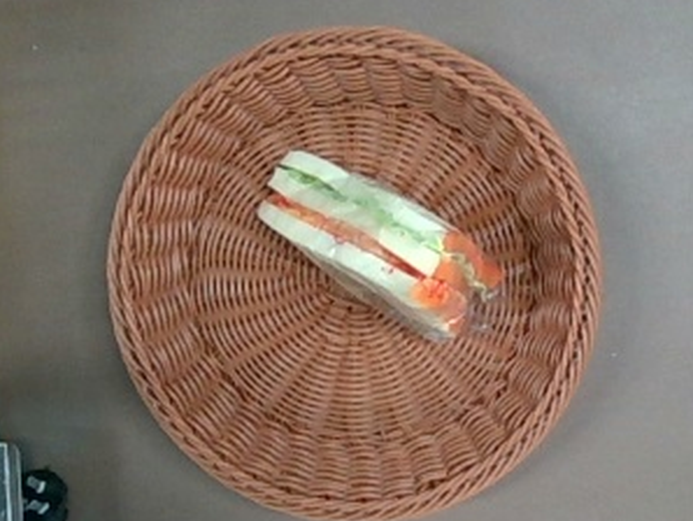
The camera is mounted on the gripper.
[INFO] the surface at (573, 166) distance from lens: 52 centimetres.
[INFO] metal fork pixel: Not visible.
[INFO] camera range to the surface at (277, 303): 59 centimetres.
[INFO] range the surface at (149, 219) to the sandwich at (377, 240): 16 centimetres.
